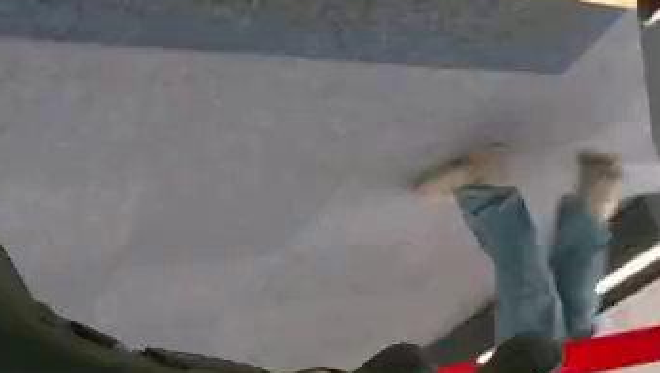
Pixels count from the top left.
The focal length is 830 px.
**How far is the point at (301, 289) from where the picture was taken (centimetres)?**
That's 324.1 cm.

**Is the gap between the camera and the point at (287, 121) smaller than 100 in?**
Yes.

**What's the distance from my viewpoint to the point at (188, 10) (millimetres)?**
I'd say 1592 mm.

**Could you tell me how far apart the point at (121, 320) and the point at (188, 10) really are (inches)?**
My estimate is 65.1 in.

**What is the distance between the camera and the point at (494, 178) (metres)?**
2.691 m or so.

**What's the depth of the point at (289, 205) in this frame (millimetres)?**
Around 2508 mm.

